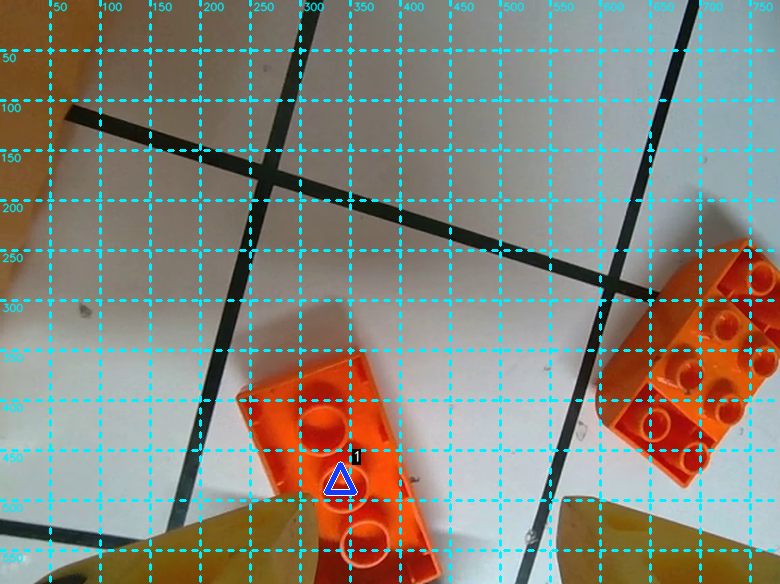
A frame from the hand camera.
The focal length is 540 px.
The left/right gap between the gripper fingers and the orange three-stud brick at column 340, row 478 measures 0.024 m left.
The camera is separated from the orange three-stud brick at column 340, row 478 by 0.133 m.
